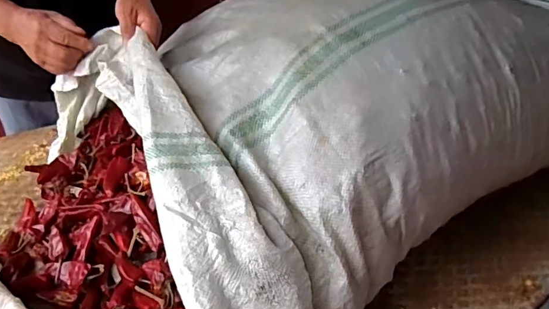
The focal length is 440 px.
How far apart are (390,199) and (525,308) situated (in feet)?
0.927

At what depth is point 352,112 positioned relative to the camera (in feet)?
1.878

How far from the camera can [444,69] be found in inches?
24.33

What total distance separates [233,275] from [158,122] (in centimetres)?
22.0

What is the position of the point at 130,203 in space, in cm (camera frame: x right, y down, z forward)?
(-20.7, 7.2, 62.4)

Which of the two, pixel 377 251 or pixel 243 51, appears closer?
pixel 377 251

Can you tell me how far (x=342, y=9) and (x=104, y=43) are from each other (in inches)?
14.73

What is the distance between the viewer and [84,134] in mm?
790

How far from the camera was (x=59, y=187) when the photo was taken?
69.2 centimetres

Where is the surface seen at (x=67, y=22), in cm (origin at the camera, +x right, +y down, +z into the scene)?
(-32.2, -20.3, 69.9)

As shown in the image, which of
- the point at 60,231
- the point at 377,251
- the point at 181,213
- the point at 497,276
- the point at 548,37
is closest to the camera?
the point at 181,213

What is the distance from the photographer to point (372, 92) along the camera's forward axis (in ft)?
1.910

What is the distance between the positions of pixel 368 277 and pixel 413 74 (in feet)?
0.885

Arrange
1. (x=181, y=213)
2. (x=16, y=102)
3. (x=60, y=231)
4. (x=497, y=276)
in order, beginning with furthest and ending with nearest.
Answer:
(x=16, y=102) > (x=497, y=276) > (x=60, y=231) > (x=181, y=213)

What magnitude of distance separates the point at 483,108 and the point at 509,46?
11.7 centimetres

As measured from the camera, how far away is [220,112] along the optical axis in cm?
63.4

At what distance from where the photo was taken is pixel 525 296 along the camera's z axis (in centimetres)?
65.5

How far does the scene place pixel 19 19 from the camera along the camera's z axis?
2.239ft

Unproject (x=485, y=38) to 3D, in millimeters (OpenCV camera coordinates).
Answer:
(302, -164, 672)

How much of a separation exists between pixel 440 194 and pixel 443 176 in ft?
0.079

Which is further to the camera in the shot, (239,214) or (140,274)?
(140,274)

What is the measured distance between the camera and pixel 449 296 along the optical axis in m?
0.664

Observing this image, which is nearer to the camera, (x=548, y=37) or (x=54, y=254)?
(x=54, y=254)
